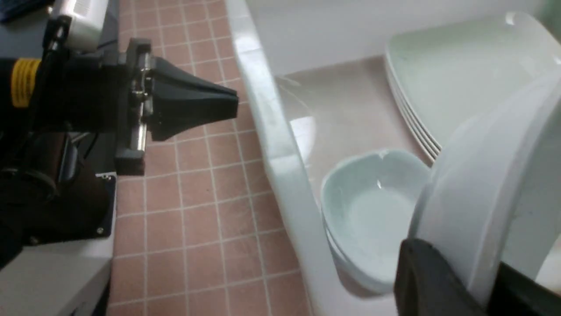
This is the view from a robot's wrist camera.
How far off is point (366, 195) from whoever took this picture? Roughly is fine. 0.40 meters, roughly.
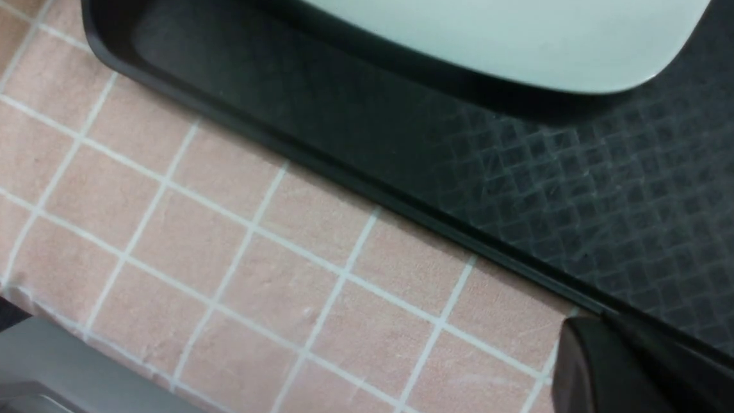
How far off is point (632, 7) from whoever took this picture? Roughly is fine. 0.26 meters, roughly.
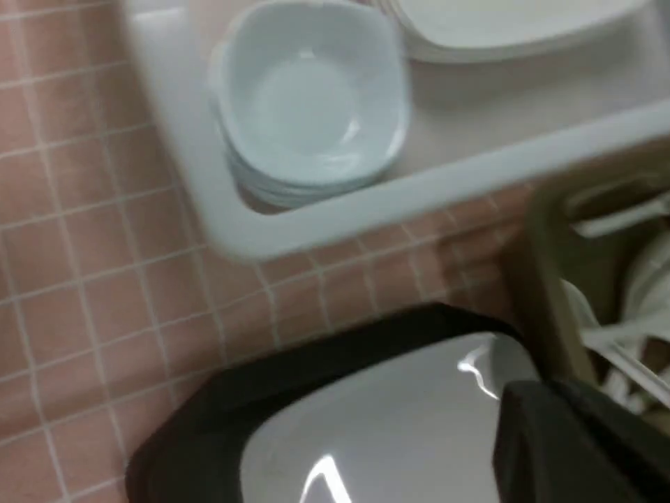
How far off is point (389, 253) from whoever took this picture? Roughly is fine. 0.48 meters, roughly.
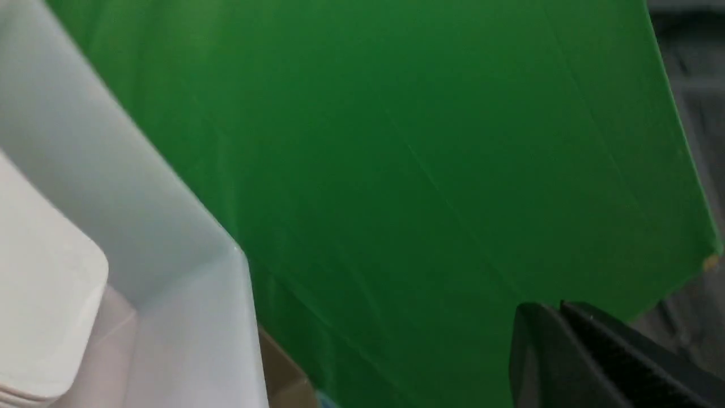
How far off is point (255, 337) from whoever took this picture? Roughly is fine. 0.49 meters, roughly.
